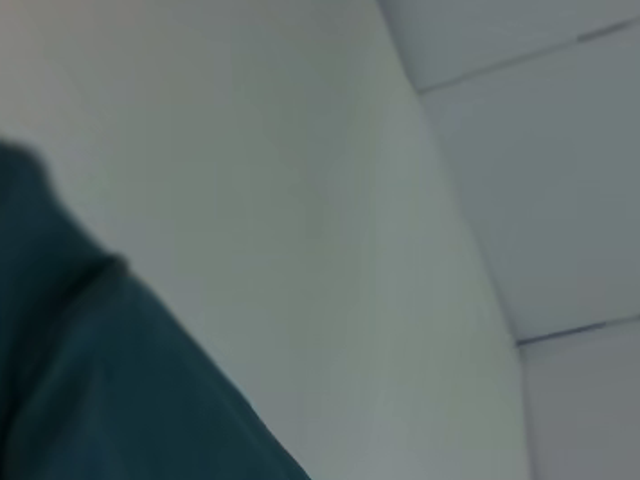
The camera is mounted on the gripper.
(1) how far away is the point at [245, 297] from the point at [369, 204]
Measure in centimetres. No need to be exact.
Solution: Approx. 30 centimetres
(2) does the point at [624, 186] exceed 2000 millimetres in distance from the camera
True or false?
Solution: False
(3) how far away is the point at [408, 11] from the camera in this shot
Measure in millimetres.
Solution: Approx. 1013 millimetres
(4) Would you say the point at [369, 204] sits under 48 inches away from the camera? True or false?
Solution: True
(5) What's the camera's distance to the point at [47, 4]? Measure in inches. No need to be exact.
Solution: Approx. 15 inches
